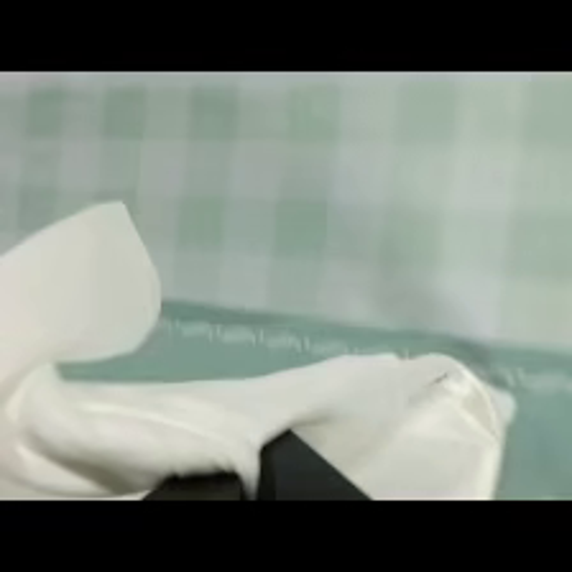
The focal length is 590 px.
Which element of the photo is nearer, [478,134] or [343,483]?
[343,483]

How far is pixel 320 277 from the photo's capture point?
41.7 cm

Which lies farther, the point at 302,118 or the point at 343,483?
the point at 302,118

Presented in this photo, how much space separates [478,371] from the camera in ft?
1.27

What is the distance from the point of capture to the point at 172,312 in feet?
1.51

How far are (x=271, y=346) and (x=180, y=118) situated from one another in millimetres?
192

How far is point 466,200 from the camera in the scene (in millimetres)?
385

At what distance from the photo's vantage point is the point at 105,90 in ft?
1.58

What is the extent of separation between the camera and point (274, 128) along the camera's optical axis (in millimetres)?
432

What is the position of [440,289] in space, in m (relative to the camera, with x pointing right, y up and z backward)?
(0.127, 0.019, -0.388)

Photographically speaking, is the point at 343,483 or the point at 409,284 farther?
the point at 409,284

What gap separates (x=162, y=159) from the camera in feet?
1.52

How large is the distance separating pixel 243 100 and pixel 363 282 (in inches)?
6.51

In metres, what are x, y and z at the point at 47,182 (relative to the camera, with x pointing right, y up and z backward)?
(-0.172, 0.116, -0.500)

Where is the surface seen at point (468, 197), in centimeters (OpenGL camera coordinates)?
(14.4, 7.9, -38.5)

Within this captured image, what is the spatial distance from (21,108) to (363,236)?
32.0cm

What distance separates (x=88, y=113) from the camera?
1.601ft

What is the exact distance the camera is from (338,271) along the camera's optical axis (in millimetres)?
413

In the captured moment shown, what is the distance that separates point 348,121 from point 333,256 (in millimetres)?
96

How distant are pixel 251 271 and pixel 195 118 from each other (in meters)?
0.13

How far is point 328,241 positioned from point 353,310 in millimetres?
52
